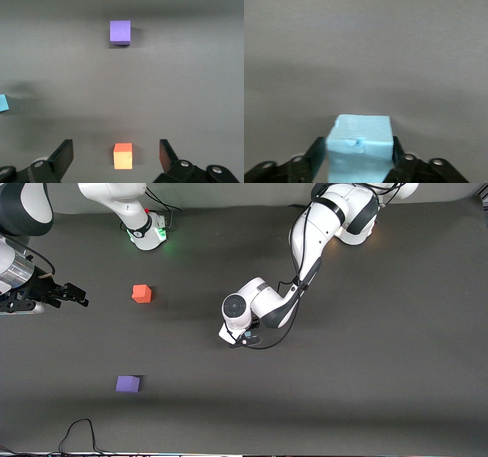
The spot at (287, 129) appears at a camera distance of 19.3 centimetres.
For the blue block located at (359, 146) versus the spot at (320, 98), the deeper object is the spot at (320, 98).
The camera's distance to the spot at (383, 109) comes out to 17.8 centimetres.
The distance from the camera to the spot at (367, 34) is 15.9 centimetres.
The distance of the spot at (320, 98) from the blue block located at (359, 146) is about 8.2 centimetres.
